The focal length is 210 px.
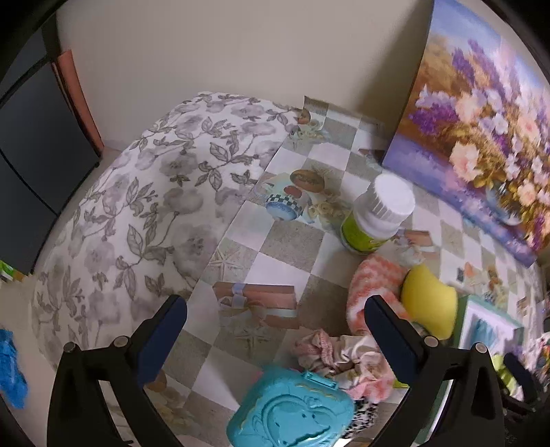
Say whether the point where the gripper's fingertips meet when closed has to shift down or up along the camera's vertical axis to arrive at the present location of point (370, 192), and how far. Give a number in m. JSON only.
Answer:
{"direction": "up", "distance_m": 0.077}

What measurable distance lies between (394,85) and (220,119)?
366 mm

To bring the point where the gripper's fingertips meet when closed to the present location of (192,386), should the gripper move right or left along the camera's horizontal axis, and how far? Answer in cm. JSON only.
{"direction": "left", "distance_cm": 9.1}

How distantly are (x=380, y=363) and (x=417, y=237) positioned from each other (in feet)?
0.73

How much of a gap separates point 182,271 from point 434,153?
1.442 ft

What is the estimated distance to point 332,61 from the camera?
1.000 ft

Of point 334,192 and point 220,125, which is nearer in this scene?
point 334,192

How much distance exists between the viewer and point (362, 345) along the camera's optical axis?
150 mm

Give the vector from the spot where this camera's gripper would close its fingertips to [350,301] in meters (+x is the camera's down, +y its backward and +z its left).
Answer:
(0.029, -0.058, -0.075)

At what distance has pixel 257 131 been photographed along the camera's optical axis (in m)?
0.36

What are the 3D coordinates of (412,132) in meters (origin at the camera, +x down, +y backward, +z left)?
(-0.175, -0.269, -0.234)

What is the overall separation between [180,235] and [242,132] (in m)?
0.23

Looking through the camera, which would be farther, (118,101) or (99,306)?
(118,101)

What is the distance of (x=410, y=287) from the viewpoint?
20.5cm

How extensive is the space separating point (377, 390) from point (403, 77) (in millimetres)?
498

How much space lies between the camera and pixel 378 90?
12.47 inches

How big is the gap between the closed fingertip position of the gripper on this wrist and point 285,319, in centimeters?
10.7

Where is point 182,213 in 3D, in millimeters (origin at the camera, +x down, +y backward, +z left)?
(-32, -275, 128)

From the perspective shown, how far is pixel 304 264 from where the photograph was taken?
9.85 inches

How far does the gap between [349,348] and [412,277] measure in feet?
0.43

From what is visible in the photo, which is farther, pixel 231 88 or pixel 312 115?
pixel 231 88

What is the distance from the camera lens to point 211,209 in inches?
10.99

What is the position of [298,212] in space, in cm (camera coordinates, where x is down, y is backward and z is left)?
(-3.2, -28.3, -3.3)

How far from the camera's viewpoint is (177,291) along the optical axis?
22.7 centimetres

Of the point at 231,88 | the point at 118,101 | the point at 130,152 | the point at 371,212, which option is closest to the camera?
the point at 371,212

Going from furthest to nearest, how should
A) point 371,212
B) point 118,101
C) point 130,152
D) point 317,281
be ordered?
point 118,101, point 130,152, point 317,281, point 371,212

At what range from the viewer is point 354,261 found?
255 millimetres
